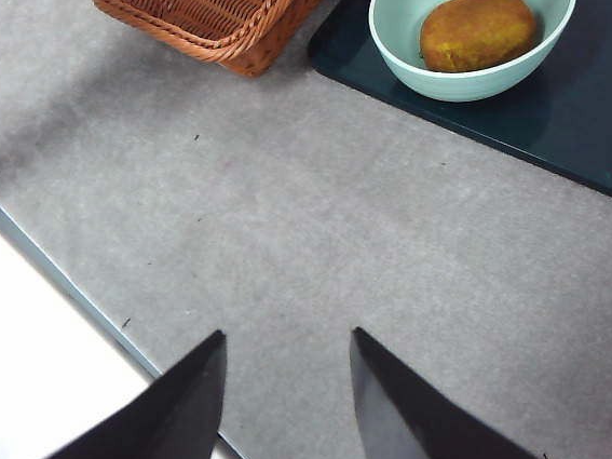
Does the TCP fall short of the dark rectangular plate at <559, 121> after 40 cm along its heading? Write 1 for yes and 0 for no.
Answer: 0
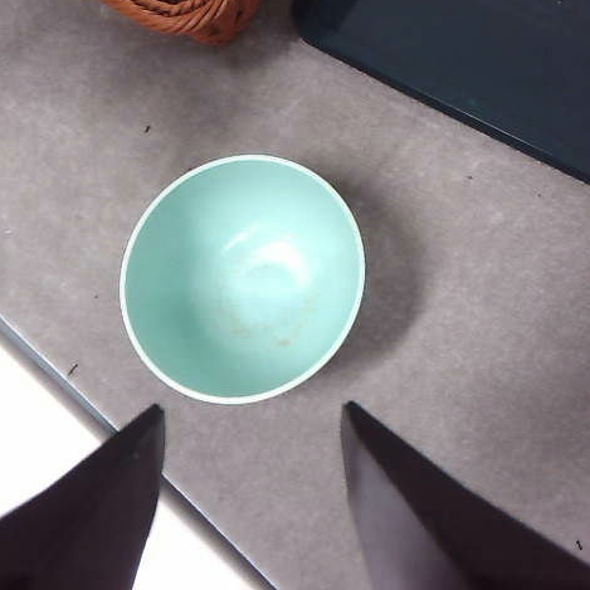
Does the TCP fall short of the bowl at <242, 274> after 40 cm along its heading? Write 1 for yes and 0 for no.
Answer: 0
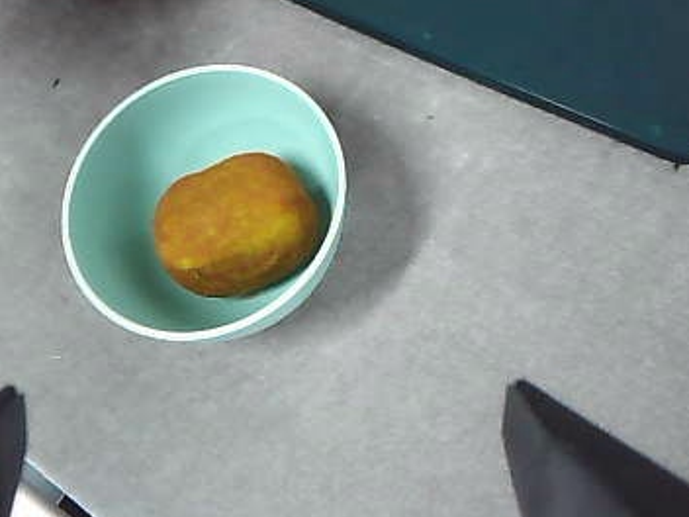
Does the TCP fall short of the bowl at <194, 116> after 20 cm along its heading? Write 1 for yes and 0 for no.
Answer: 1
